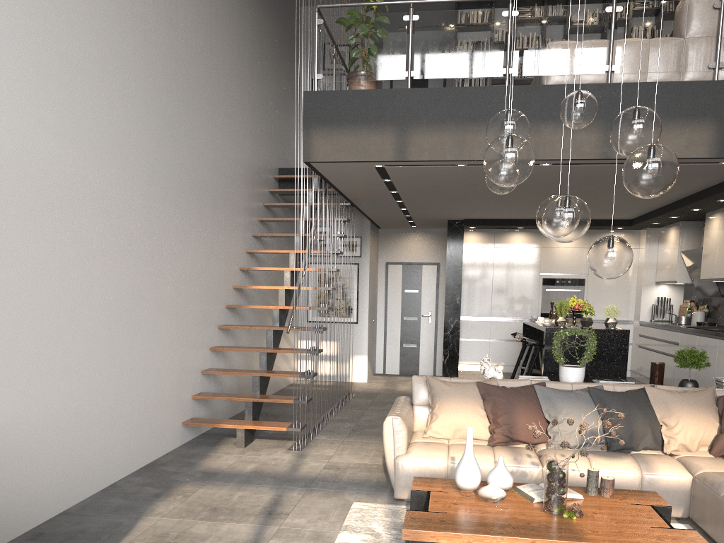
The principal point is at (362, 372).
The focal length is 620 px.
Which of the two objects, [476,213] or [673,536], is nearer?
[673,536]

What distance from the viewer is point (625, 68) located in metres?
5.12

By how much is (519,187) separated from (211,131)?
3.30m

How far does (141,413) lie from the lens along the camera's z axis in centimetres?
520

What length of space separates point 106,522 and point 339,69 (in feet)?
13.7

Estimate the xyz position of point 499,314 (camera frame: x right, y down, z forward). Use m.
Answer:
(2.23, -0.93, 10.06)

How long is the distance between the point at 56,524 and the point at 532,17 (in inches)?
210

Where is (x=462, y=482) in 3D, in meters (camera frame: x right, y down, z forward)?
(0.57, 0.62, 3.51)

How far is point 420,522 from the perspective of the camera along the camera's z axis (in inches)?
124

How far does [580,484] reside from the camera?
423 cm

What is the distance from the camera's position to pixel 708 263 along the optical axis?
24.4 feet

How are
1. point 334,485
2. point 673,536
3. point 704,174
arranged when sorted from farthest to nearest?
point 704,174 → point 334,485 → point 673,536

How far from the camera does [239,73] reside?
7.18 m

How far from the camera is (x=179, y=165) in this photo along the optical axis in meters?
5.72

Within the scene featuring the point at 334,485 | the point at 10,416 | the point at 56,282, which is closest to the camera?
the point at 10,416

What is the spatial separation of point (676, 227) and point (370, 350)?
4969 mm

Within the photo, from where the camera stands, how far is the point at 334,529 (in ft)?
12.9

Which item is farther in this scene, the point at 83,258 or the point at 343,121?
the point at 343,121

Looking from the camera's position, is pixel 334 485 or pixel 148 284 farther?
pixel 148 284

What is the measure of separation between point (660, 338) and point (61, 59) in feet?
25.3

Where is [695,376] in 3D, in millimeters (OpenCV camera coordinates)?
(3902, 50, 7243)

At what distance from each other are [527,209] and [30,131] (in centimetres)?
628

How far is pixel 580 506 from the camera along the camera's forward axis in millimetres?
3417
